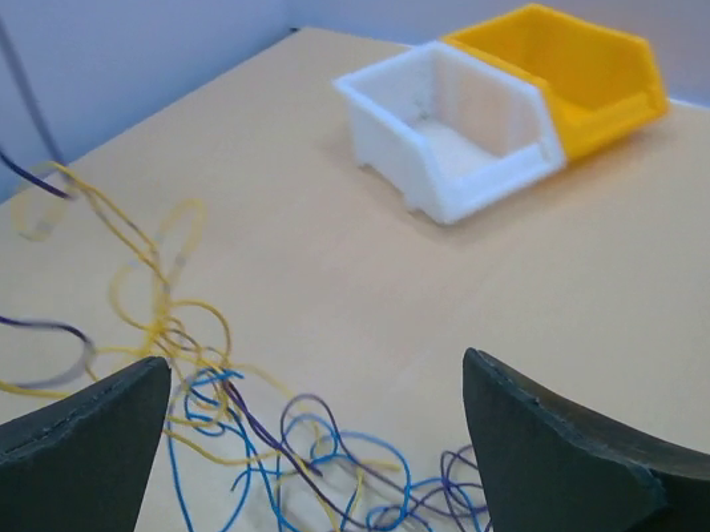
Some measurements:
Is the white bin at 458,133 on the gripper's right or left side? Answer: right
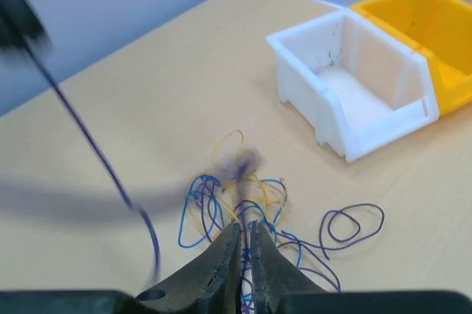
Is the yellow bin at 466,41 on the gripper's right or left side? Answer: right
